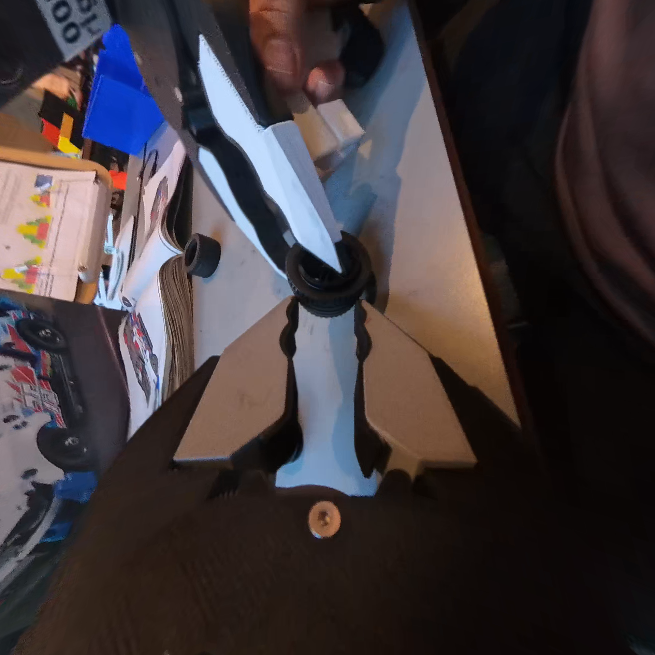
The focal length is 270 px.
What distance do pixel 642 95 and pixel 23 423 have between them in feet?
1.899

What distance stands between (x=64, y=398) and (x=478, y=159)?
1.800ft

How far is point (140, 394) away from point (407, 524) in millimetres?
408

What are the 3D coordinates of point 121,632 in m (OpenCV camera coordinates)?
(-0.029, 0.042, 0.038)

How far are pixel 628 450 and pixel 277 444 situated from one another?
195 mm

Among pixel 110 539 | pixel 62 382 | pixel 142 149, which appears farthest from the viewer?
pixel 142 149

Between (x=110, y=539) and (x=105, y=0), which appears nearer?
(x=110, y=539)

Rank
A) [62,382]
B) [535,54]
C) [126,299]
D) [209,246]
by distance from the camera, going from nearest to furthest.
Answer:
1. [535,54]
2. [209,246]
3. [62,382]
4. [126,299]

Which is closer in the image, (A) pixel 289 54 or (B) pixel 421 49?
(A) pixel 289 54

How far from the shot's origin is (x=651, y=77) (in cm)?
9.4

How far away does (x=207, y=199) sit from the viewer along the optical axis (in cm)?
33.6

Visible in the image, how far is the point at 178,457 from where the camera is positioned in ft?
0.208

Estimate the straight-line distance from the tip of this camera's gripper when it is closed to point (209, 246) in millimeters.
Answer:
190

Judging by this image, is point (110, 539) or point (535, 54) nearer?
point (110, 539)

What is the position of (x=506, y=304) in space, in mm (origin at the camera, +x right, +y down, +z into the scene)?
(142, -19, 218)

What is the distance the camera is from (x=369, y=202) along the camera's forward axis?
0.164m

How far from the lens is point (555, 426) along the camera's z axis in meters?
0.171

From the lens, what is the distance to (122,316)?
0.439m

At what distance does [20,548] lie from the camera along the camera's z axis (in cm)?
31.5

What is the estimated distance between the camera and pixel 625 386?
15.3 cm

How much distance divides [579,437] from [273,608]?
0.199m

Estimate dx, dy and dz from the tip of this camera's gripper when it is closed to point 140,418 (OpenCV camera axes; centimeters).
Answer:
(-24.2, 13.2, 20.4)

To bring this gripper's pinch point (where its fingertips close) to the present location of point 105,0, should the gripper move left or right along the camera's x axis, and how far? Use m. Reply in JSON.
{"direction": "left", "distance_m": 0.100}

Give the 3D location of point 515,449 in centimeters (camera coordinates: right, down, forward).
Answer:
(4.5, 2.9, 6.5)

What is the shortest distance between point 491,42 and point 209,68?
9.04 inches

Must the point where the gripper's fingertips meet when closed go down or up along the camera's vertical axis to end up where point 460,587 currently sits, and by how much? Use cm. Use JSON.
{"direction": "down", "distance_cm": 5.5}

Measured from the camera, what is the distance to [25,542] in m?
0.319
